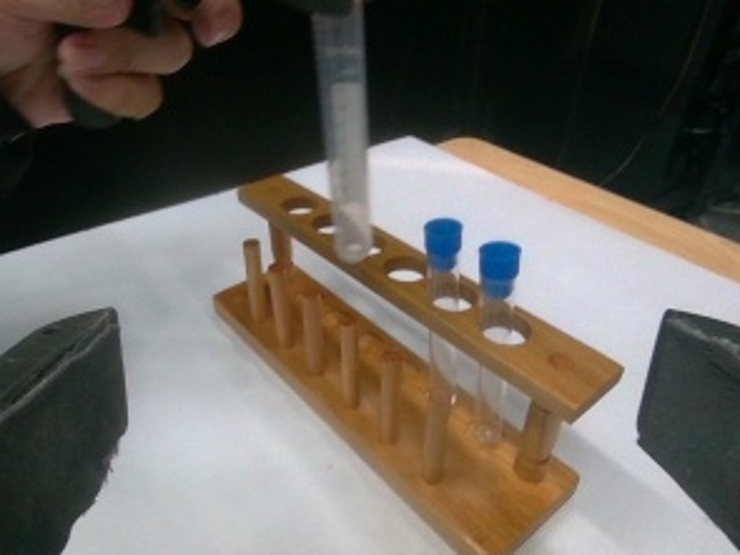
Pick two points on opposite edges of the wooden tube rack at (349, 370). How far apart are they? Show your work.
Real size: about 24.4 cm
Edges: (232, 287), (576, 484)
Apparent size = sqrt((576 - 232)^2 + (484 - 287)^2) = 396 px
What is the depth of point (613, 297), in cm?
38.8
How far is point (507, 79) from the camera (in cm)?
151.2
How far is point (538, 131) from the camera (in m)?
1.533
